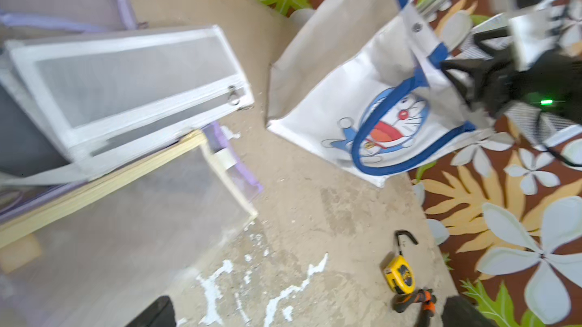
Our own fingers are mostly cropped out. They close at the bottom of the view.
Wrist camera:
Tell me the distance from the camera to the canvas bag seen at column 364, row 103. (Unit: mm)
401 millimetres
How far to the left or right of where the gripper is pointing is the canvas bag seen at column 364, row 103? (Unit: mm)
80 millimetres right
